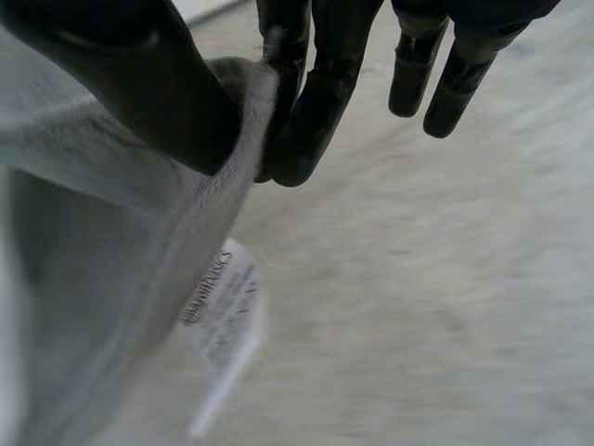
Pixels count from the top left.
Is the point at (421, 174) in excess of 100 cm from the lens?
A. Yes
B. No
B
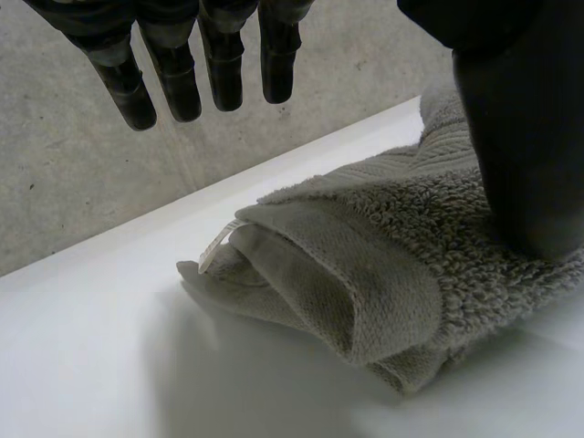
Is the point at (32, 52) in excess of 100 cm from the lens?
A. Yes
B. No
B
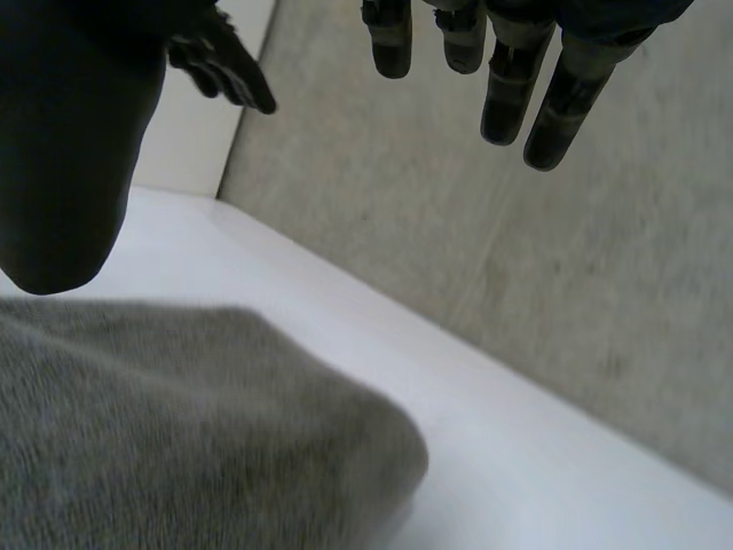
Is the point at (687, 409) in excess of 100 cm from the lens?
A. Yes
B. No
B
